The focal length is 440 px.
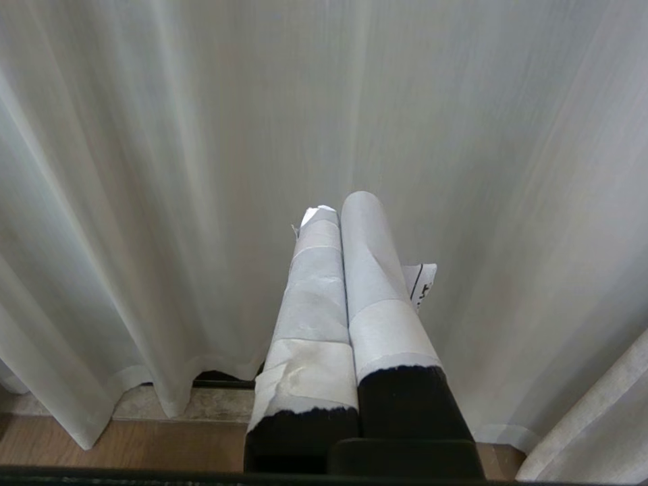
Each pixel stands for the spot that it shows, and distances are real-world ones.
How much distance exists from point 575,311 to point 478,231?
180 mm

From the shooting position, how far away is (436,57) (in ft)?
1.409

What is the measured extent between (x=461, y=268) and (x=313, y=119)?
0.995 ft

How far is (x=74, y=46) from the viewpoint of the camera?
1.375 ft

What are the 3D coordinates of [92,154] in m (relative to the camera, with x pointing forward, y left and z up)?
(0.492, 0.269, 0.103)

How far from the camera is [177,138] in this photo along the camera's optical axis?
500 millimetres

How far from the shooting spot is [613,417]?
59.5 cm

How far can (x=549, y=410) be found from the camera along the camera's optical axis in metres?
0.754

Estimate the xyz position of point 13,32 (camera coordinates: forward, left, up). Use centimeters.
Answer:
(38.5, 28.5, 19.4)

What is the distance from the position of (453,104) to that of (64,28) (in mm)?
395

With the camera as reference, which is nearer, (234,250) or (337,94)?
(337,94)

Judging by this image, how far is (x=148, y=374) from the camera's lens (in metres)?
0.861

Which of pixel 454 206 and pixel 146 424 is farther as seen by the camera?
pixel 146 424

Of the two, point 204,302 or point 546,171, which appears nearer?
point 546,171

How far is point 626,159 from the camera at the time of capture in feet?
1.495

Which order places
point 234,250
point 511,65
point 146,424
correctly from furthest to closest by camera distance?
point 146,424 → point 234,250 → point 511,65

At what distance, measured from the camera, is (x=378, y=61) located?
0.436 m

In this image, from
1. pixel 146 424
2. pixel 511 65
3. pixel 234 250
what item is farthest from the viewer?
pixel 146 424

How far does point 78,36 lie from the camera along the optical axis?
415 millimetres

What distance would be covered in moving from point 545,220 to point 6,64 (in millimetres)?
597

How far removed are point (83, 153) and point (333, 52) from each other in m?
0.300

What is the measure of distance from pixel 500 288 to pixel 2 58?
0.640m

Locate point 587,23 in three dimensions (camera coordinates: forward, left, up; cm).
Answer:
(39.4, -23.4, 19.5)
